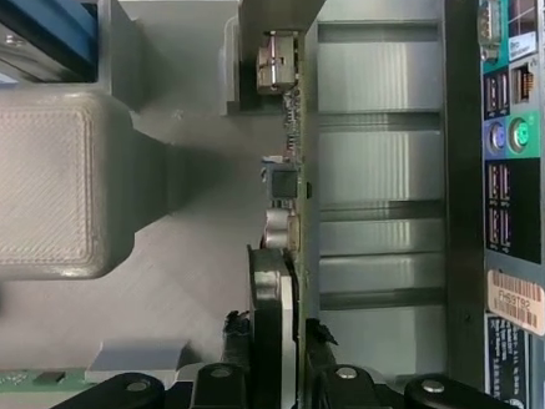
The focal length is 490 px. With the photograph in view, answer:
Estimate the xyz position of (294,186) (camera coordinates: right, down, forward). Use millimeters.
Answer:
(6, -5, 143)

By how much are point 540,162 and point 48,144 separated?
0.525 ft

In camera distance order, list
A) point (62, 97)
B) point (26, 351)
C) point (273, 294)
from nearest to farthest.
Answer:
point (62, 97), point (273, 294), point (26, 351)

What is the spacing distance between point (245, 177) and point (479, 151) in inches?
3.87

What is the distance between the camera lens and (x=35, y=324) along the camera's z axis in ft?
0.685

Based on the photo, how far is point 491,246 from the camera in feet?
0.663

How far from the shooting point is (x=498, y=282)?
0.653ft

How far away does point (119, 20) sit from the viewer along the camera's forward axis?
0.578 feet

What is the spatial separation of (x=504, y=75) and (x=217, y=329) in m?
0.155

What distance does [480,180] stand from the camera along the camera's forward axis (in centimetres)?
20.6

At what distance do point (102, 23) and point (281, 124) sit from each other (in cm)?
8.3

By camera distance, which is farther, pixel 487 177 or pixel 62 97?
pixel 487 177

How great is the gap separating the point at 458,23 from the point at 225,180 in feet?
0.383

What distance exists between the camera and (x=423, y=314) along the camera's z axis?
22.6 cm

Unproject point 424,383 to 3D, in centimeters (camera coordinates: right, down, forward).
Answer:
(3.2, 3.7, 10.5)

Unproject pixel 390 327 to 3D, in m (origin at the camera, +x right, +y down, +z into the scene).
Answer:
(0.053, 0.056, 0.226)

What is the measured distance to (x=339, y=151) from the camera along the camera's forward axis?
0.723 feet

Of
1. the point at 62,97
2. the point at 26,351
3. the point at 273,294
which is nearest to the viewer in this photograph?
the point at 62,97

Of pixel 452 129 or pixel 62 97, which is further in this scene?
pixel 452 129

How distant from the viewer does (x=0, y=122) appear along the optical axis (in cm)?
6.8

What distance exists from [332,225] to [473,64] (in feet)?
0.293

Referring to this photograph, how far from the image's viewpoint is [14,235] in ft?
0.227

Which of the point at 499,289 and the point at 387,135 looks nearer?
the point at 499,289
